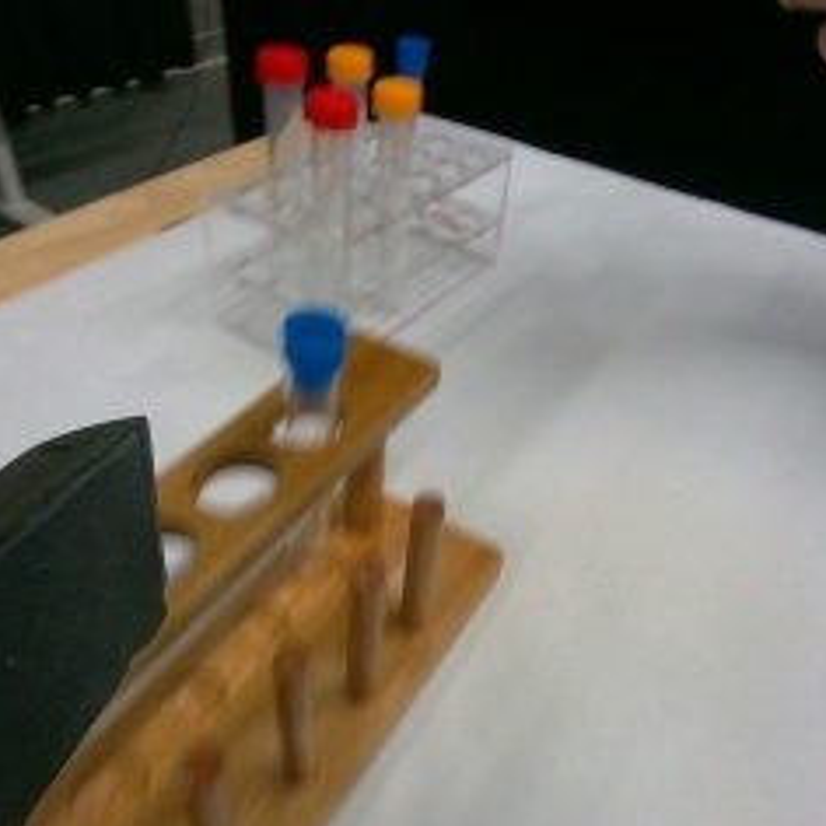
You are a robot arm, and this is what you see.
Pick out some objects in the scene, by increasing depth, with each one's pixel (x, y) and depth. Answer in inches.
- blue-capped test tube: [313, 337], 7.3 in
- red-capped test tube: [334, 120], 11.8 in
- blue-capped test tube: [411, 50], 15.9 in
- clear plastic tube rack: [435, 243], 18.5 in

